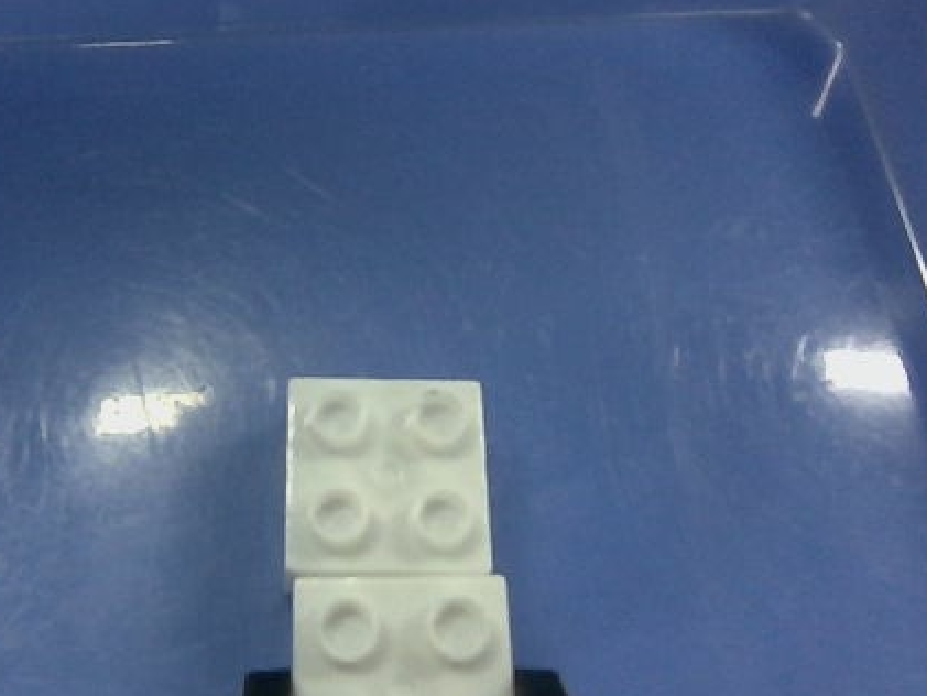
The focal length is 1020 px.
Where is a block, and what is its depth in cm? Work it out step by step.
Pixel: (401, 661)
Edge pixels: (293, 691), (511, 691)
Apparent size = 511 - 293 = 218 px
Real size ~ 3.1 cm
Depth = focal length * real size / apparent size = 1020 * 3.1 / 218 = 14.5 cm
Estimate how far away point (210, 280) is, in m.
0.195
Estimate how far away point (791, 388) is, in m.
0.193
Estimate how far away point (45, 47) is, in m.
0.214
